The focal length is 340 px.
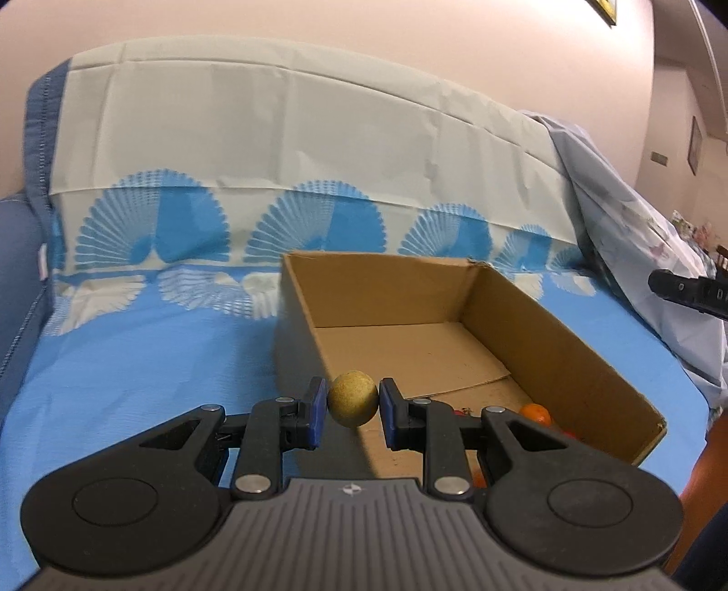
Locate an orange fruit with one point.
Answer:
(535, 413)

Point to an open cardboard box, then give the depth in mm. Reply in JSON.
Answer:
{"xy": [569, 359], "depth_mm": 326}

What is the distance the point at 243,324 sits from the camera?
17.46 inches

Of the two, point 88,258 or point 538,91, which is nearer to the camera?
point 88,258

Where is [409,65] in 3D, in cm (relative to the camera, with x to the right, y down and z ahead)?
(13.6, -59.1, 67.5)

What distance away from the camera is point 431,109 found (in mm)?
613

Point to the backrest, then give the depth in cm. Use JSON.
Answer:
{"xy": [273, 137], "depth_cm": 50.6}

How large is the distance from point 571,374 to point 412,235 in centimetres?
44.9

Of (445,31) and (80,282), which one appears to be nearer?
(80,282)

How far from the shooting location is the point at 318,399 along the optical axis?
11.8 cm

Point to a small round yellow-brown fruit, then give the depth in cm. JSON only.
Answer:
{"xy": [353, 398], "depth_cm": 13.5}

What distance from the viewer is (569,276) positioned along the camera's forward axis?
90.5 cm

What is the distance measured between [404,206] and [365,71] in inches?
11.37

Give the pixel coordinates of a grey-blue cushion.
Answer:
[21, 295]

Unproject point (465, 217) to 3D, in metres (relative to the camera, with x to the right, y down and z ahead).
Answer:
(0.254, -0.199, 0.728)

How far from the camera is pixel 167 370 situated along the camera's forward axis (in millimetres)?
343

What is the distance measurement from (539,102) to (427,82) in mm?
596

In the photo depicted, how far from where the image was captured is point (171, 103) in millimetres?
411

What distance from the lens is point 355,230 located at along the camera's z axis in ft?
2.066

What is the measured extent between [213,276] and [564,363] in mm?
533

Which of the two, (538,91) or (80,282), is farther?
(538,91)

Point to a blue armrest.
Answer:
(18, 246)

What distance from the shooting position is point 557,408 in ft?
1.103
